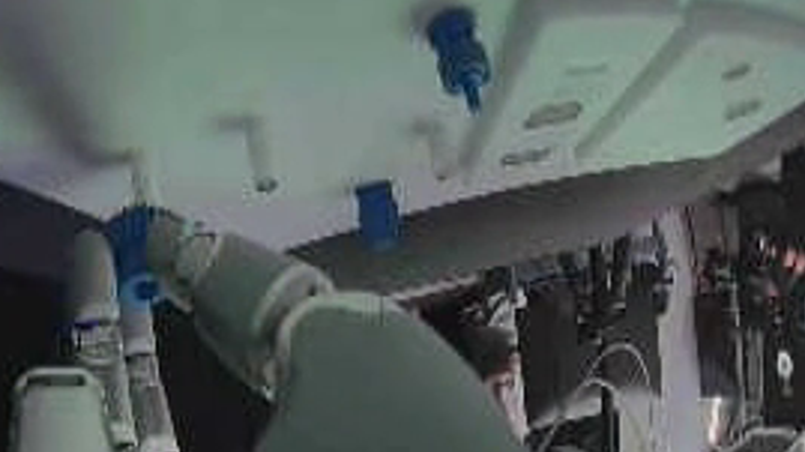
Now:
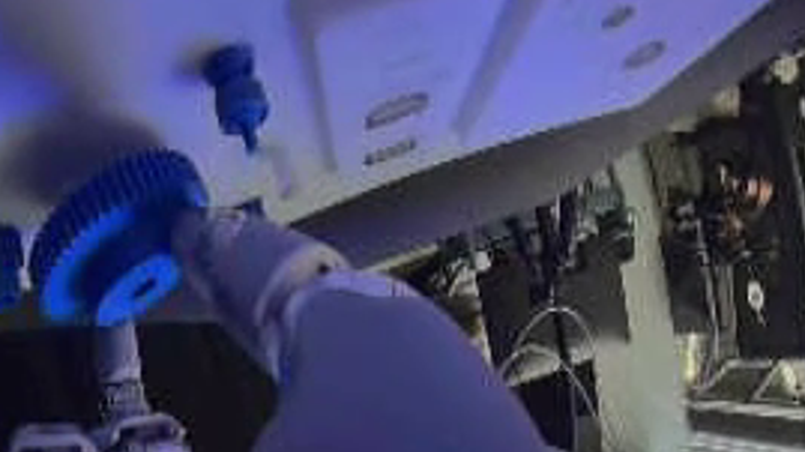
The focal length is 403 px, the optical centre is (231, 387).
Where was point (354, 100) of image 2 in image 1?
[529, 96]
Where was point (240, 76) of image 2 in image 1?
[465, 38]
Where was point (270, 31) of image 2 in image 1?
[495, 9]
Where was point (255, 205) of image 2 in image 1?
[389, 186]
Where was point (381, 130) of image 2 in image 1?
[535, 132]
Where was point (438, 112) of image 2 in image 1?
[581, 125]
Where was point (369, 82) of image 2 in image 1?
[550, 81]
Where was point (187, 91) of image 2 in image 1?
[405, 40]
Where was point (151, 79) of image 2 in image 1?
[387, 14]
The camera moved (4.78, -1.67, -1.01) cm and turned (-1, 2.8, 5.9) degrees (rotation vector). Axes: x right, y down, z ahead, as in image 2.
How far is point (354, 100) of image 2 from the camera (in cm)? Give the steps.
Match in image 1: (529, 96)
Lens distortion: too large to triangulate
Estimated depth ~ 11.3 cm
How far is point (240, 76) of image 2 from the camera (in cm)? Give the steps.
Match in image 1: (465, 38)
Lens distortion: too large to triangulate
Estimated depth ~ 9.2 cm
